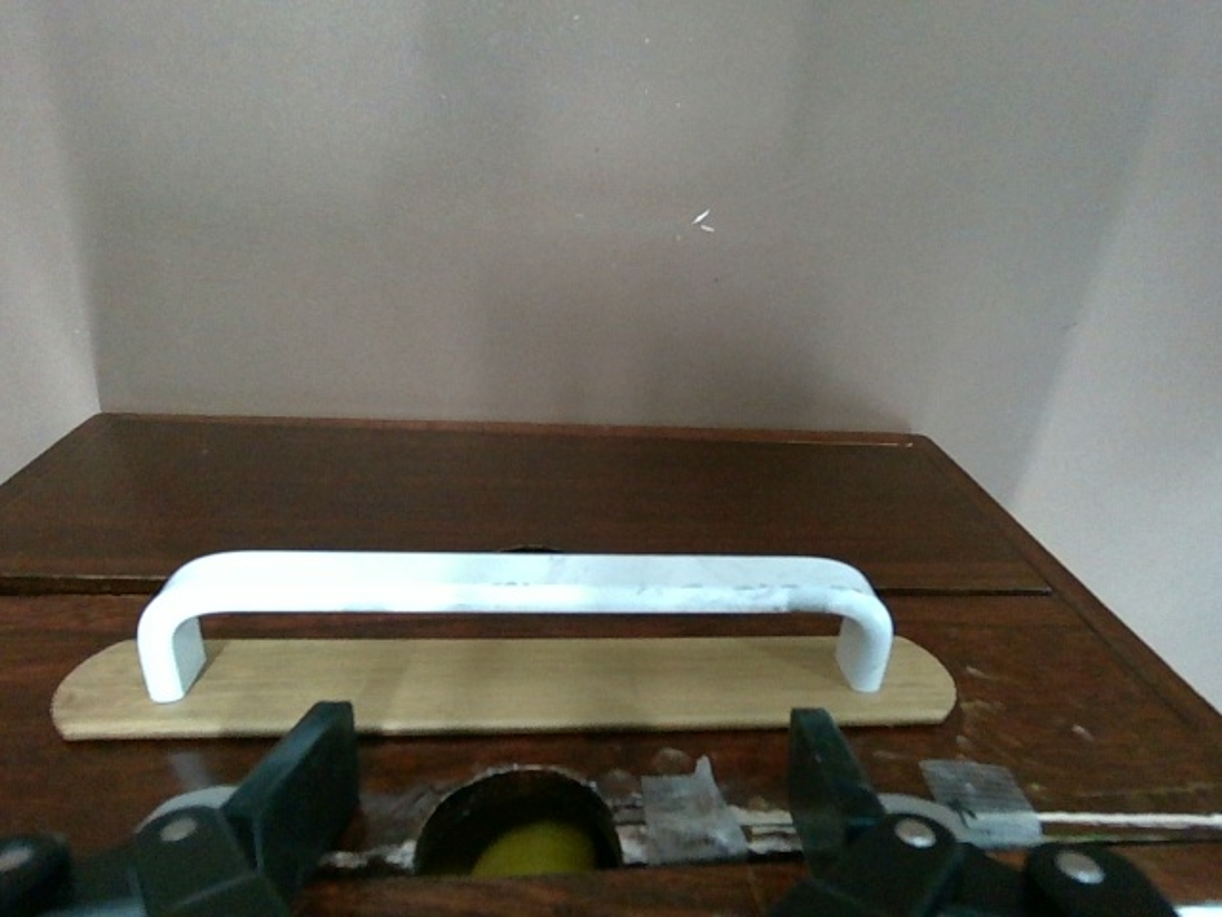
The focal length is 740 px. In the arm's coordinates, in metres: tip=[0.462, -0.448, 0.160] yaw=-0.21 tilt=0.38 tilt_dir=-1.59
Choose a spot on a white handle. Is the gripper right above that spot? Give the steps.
White handle: pixel (243, 581)
Spot straight below the gripper: (570, 746)
Offset right in the picture ≈ -0.064 m
Offset up in the picture ≈ 0.043 m
Picture right, in the arm's axes = (cos(yaw), sin(yaw)) = (cos(-0.21), sin(-0.21)) = (0.978, -0.208)
Picture up, in the arm's axes = (-sin(yaw), cos(yaw)) = (0.208, 0.978)
Move = offset right × picture right + offset up × picture up = -0.064 × (0.978, -0.208) + 0.043 × (0.208, 0.978) = (-0.054, 0.055) m
New position = tip + move = (0.462, -0.448) + (-0.054, 0.055) = (0.408, -0.393) m
Distance to move = √((-0.054)² + 0.055²) = 0.077 m
Lined up (within 0.02 m)? 0.077 ≥ 0.02, so no
